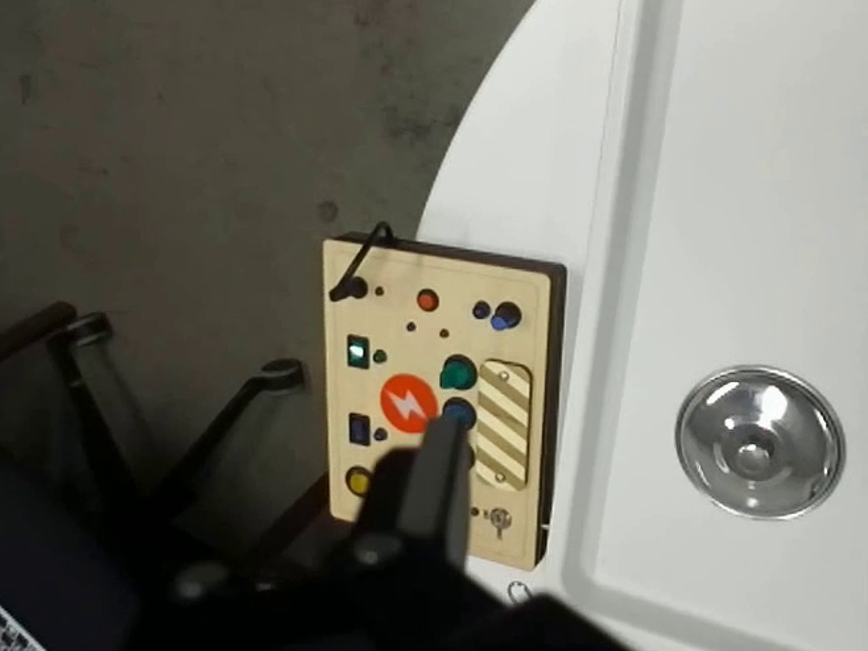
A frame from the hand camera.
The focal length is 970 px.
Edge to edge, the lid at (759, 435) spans 3.7 inches.
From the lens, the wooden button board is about 23.1 inches away.
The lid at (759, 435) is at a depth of 21.7 inches.
